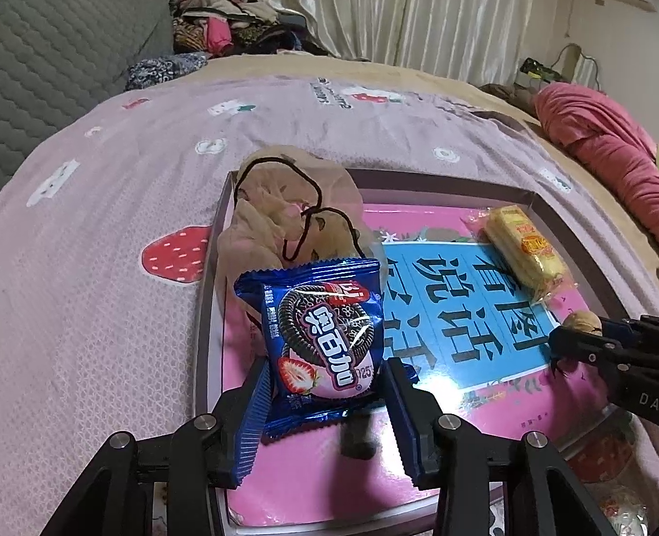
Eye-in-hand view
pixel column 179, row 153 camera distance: 27.3 cm
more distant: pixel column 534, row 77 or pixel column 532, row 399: Pixel column 534, row 77
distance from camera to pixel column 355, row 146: 30.9 cm
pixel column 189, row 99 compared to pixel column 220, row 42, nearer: Pixel column 189, row 99
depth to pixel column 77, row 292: 14.7 cm
